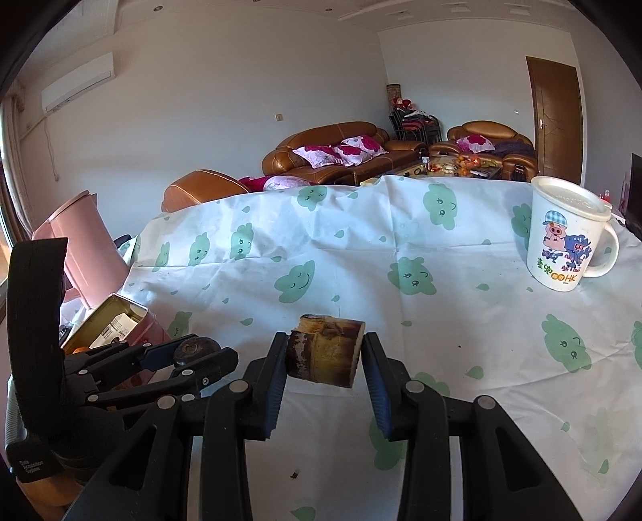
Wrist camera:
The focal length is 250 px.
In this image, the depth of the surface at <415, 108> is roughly 3.409 m.
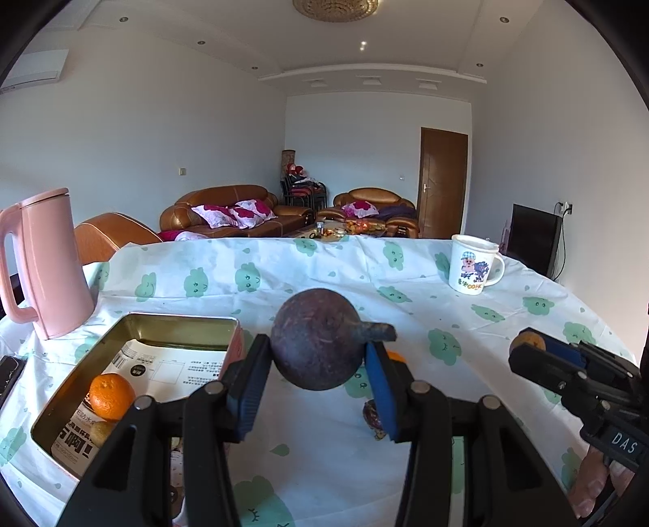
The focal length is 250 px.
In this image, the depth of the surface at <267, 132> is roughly 3.851 m.
